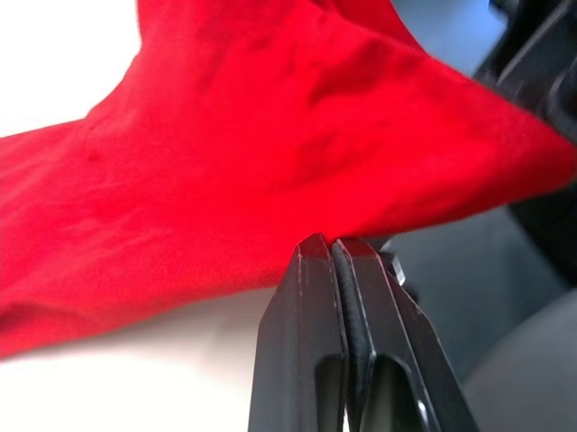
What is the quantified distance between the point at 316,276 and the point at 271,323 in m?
0.01

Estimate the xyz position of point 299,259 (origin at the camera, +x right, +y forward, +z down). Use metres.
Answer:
(0.002, 0.074, 0.009)

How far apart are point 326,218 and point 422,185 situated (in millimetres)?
27

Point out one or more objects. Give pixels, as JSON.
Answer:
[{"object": "bright red cloth t-shirt", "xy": [244, 153]}]

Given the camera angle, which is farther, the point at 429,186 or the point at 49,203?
the point at 49,203

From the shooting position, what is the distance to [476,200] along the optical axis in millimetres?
81

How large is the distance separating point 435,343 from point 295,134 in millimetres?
72

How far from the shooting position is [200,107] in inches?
4.87

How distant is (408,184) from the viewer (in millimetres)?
88

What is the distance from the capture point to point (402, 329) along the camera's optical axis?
2.41 inches

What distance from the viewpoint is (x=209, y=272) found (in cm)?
11.0

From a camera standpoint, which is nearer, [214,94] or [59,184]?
[214,94]

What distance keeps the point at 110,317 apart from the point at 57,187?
3.37 inches

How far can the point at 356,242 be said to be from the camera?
0.08m

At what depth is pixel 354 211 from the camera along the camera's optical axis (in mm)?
95

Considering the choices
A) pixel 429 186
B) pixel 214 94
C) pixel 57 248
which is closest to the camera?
pixel 429 186

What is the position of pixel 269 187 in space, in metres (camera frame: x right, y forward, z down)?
(-0.006, 0.116, -0.009)

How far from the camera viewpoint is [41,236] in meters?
0.17
